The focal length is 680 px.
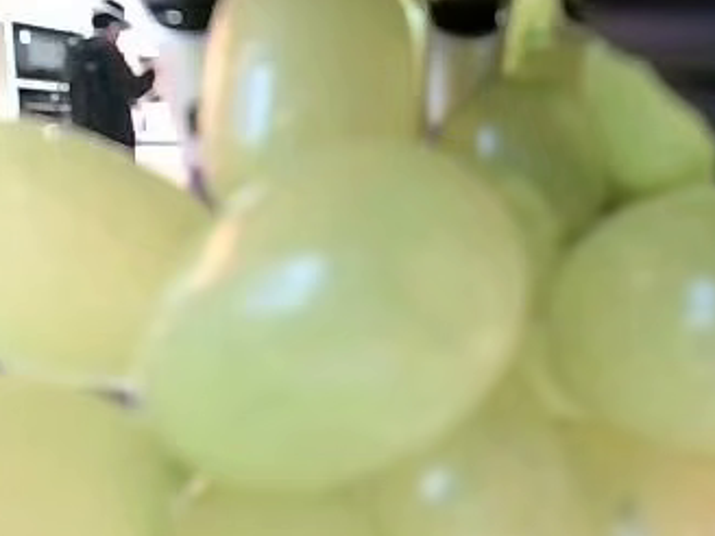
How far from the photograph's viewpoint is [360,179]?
6.9cm

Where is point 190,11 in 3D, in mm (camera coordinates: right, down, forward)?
(-20, -31, 86)

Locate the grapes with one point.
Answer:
(345,404)

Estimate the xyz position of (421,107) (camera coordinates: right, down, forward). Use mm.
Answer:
(8, -20, 88)

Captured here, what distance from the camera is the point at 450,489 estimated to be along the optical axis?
7.4cm

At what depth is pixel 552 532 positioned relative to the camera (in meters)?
0.075

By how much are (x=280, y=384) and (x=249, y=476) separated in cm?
1.4

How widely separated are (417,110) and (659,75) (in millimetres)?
29

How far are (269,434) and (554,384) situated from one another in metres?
0.034

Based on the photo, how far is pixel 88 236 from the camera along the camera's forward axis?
7.4cm

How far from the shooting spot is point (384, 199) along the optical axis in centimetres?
6.8

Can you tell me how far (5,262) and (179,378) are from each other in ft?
0.071

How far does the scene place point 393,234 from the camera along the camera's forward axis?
6.6 centimetres

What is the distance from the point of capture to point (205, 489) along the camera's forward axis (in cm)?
7.6

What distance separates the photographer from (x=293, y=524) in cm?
7.4

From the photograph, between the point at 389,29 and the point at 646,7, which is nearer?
the point at 646,7
